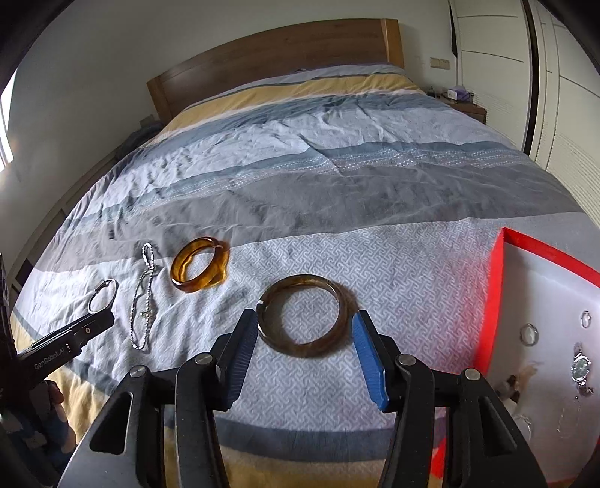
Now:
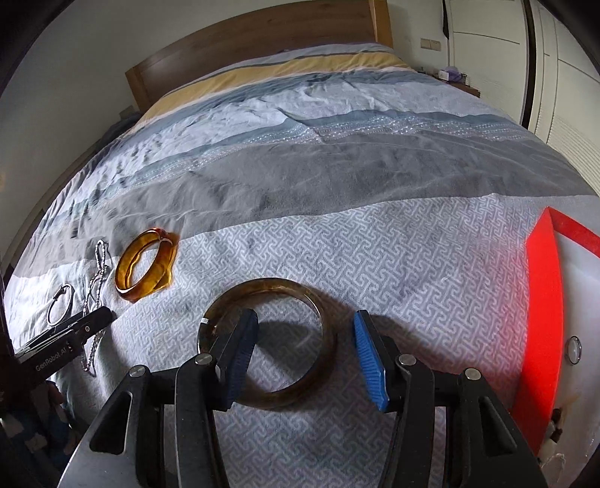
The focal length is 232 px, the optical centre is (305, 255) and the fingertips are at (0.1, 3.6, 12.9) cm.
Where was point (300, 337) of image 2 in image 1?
[324, 312]
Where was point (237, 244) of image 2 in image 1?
[280, 252]
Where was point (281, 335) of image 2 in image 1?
[311, 311]
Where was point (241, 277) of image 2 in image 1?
[283, 274]
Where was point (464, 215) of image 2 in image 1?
[442, 235]
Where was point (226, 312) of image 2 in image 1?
[273, 298]
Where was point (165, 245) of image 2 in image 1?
[219, 250]
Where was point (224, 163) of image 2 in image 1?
[259, 186]
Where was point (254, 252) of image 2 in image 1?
[292, 257]
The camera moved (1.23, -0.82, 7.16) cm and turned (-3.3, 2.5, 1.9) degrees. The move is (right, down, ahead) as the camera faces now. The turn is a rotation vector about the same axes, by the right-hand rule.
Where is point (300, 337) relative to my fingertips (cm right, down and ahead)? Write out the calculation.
Same point in image 1: (324, 312)
Lens distortion: small
With the camera's turn undone = (324, 312) rotated by (3.3, -2.5, -1.9) degrees = (315, 297)
Parallax in y = 297 - 337 = -40 px
Pixels from centre = 297 - 255 = 42 px
Depth = (focal length × move down - pixels from centre × move ahead) / parallax = (232 × (-0.82) - 42 × 7.16) / (-40) = (-190.24 - 300.72) / (-40) = -490.96 / (-40) = 12.3 cm
Right of the camera ≈ -0.3 cm
Down from the camera ≈ 4.5 cm
Offset = (right, down, depth) - fingertips = (-0.3, 4.5, 12.3) - (0.1, 3.6, 12.9) = (-0.4, 0.9, -0.6) cm
Between the fingers? yes
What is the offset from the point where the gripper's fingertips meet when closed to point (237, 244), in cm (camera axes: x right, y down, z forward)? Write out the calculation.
Same point in image 1: (280, 252)
Lens distortion: small
With the camera's turn undone = (280, 252) rotated by (3.3, -2.5, -1.9) degrees = (269, 240)
Parallax in x = 269 - 237 = 32 px
Pixels from centre = 269 - 305 = -36 px
Depth = (focal length × move right - pixels from centre × move ahead) / parallax = (232 × 1.23 - (-36) × 7.16) / 32 = (285.36 - (-257.76)) / 32 = 543.12 / 32 = 17.0 cm
Right of the camera = (x - centre x) × depth / focal length = (237 - 305) × 17.0 / 232 = -5.0 cm
Down from the camera = (y - centre y) × depth / focal length = (244 - 255) × 17.0 / 232 = -0.8 cm
Offset = (right, down, depth) - fingertips = (-5.0, -0.8, 17.0) - (0.1, 3.6, 12.9) = (-5.1, -4.4, 4.1) cm
Between the fingers? no
